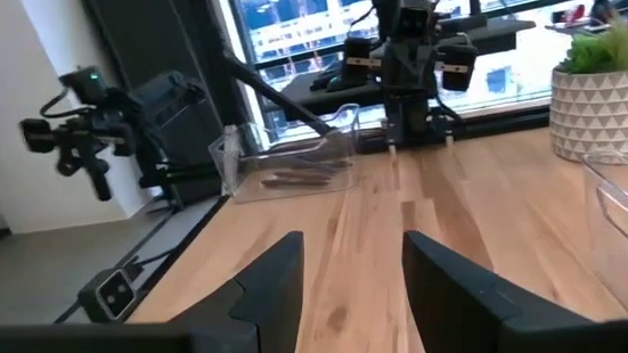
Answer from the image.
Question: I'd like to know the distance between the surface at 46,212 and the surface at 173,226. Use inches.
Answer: 49.1in.

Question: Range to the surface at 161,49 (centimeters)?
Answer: 306.6cm.

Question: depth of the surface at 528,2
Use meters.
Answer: 3.110m.

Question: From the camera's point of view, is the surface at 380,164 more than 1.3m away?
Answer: No.

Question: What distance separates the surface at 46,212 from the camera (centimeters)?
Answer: 322.3cm.

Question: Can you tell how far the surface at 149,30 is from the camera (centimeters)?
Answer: 302.0cm.

